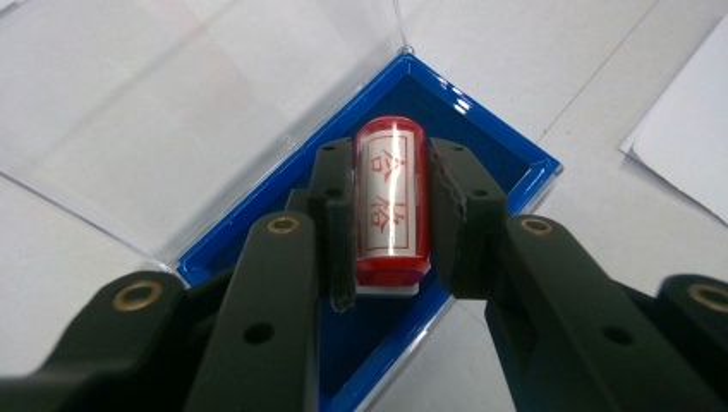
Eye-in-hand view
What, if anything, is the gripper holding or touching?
The gripper is holding a small red cylindrical object with a white label bearing red characters.
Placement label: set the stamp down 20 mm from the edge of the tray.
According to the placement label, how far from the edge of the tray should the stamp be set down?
20 mm
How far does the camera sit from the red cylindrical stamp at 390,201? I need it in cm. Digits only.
10.2
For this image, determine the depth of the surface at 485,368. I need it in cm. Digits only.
14.0
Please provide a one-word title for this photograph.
Gripping
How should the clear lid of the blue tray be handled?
The lid should be moved gently by its edges, without forcing or bending it at the hinge.
